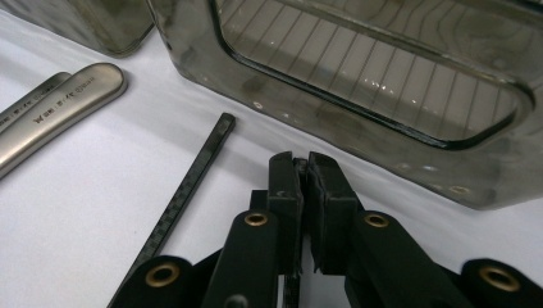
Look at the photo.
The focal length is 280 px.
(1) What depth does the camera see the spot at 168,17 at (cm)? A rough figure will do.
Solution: 10
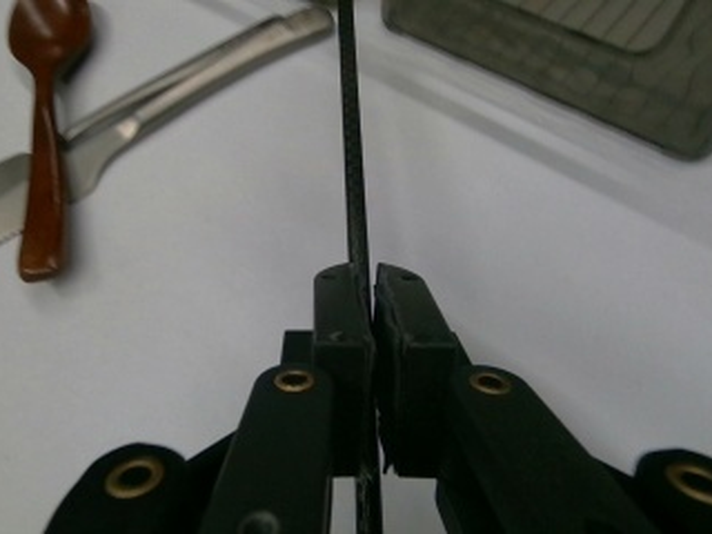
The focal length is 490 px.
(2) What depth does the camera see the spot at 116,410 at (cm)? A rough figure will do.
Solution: 15
